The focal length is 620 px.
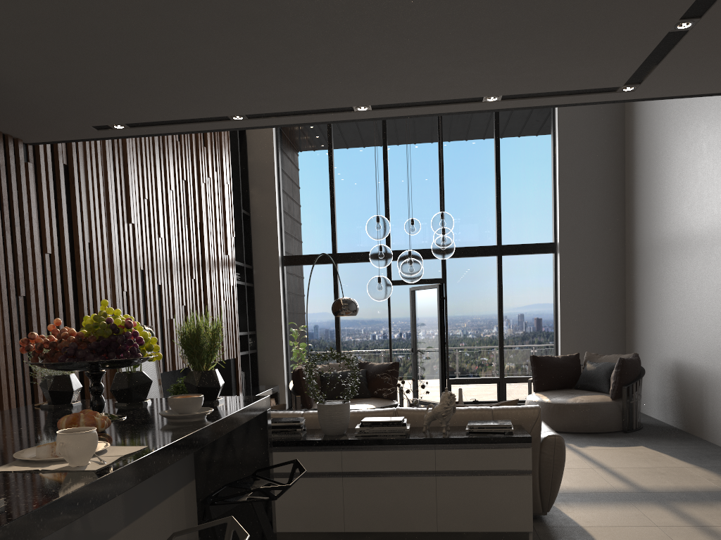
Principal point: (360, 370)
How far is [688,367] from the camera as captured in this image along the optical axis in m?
7.08

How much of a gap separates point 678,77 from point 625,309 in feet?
21.0

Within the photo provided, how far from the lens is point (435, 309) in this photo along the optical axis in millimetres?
9896

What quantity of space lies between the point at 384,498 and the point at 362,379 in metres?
4.39

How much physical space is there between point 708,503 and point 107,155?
17.5 ft

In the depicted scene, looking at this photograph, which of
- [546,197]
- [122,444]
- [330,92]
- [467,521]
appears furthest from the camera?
[546,197]

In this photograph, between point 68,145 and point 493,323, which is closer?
point 68,145

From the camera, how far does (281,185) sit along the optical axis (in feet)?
32.2

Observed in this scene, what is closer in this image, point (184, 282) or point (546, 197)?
point (184, 282)

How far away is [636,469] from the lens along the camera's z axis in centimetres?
556

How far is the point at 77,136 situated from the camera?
12.7 ft

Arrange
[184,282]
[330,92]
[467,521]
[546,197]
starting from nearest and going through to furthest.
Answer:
[330,92] < [467,521] < [184,282] < [546,197]

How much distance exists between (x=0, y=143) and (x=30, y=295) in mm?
918

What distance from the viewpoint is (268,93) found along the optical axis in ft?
10.7

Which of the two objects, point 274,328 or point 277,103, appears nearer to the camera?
point 277,103

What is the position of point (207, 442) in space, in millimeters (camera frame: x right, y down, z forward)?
(-416, 197, 1676)

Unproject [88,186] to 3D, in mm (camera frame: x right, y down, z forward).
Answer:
(-2058, -1390, 4661)

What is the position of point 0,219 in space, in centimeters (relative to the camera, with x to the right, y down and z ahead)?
(-215, -90, 368)

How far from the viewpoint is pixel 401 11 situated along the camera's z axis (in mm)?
2455

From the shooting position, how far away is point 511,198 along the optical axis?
9.51m

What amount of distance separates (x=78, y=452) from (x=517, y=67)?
2.82m

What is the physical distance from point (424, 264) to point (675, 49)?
6836 millimetres

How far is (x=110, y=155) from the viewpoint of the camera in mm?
5018
